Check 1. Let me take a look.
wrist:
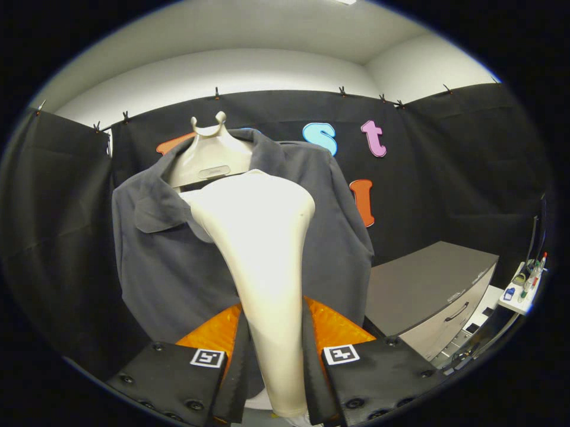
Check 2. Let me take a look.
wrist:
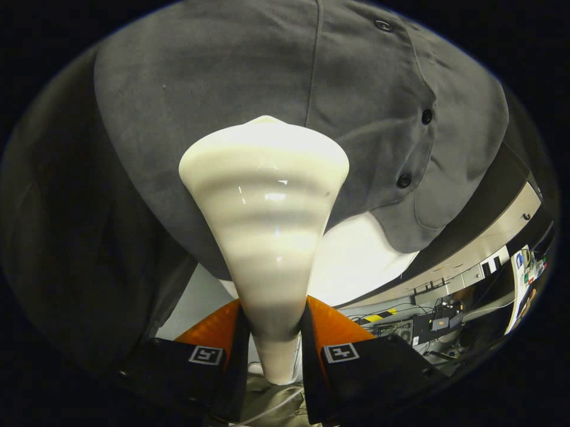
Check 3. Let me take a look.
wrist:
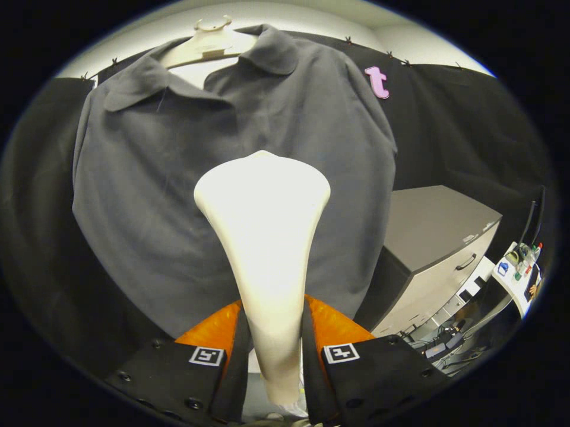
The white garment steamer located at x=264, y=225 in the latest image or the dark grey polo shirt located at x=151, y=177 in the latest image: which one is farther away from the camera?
dark grey polo shirt
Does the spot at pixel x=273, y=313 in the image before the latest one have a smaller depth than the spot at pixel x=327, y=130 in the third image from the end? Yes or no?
yes
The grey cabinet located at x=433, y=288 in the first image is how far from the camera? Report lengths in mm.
359
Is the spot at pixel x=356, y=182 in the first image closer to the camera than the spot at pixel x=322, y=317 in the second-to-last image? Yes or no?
no
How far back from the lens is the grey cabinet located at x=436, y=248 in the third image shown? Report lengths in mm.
279
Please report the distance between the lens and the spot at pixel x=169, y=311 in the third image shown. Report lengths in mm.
229
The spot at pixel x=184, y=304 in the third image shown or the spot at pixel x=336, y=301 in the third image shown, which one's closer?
spot at pixel x=184, y=304 in the third image shown
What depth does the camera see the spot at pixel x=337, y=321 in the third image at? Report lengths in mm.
96
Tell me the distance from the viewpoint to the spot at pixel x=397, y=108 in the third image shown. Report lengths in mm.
950
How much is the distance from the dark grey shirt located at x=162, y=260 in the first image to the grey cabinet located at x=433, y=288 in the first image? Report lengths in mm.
606
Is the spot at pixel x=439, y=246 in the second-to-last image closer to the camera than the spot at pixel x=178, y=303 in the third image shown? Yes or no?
no
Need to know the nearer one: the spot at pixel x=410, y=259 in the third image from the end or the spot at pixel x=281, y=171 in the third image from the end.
spot at pixel x=281, y=171 in the third image from the end
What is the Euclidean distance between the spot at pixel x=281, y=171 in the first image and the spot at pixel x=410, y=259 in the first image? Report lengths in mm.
565
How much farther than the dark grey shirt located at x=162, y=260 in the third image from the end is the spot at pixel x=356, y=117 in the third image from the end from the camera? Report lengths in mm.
835
